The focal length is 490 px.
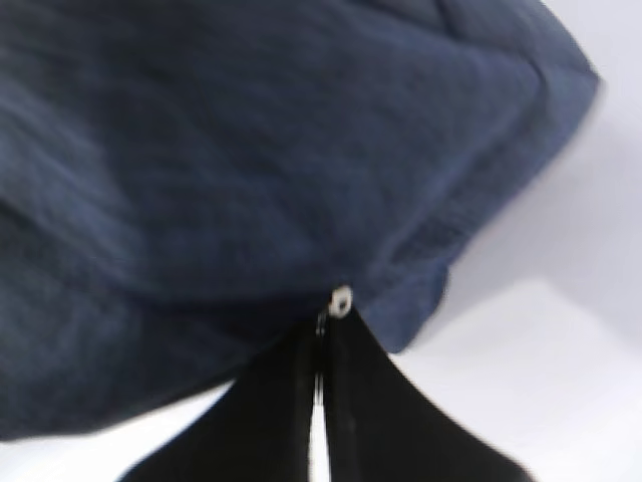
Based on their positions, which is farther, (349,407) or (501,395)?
(501,395)

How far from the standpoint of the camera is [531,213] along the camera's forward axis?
0.211 meters

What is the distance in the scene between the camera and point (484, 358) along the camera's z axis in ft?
0.667

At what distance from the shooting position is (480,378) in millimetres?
202

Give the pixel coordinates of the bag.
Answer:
[251, 151]

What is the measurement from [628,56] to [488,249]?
10.1 cm

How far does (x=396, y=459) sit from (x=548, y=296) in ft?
0.535

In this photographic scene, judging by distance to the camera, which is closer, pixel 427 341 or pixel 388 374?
pixel 388 374

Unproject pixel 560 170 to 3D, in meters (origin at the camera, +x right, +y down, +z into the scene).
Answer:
(0.100, -0.022, 0.210)

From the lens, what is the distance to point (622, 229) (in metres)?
0.196

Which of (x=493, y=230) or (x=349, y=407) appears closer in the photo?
(x=349, y=407)

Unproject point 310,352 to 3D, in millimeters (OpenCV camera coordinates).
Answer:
(-2, 25, 93)

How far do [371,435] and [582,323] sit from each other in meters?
0.159

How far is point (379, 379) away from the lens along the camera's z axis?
0.080 m

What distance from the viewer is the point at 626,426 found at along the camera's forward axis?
0.582 feet

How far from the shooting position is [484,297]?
0.689ft

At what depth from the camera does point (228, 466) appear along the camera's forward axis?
0.188ft

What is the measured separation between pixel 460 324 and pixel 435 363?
0.77 inches
